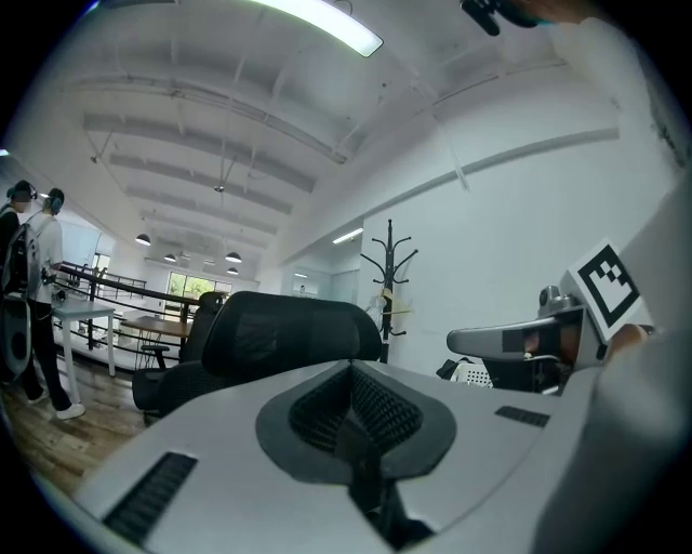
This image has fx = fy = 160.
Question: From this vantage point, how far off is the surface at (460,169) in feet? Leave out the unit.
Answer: 3.1

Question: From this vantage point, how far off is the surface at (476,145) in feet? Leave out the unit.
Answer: 2.8

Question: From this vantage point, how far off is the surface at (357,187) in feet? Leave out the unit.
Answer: 6.4

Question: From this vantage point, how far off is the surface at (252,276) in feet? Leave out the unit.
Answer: 19.2

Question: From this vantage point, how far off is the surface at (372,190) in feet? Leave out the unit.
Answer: 5.6

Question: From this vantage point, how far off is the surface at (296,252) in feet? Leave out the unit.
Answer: 10.6

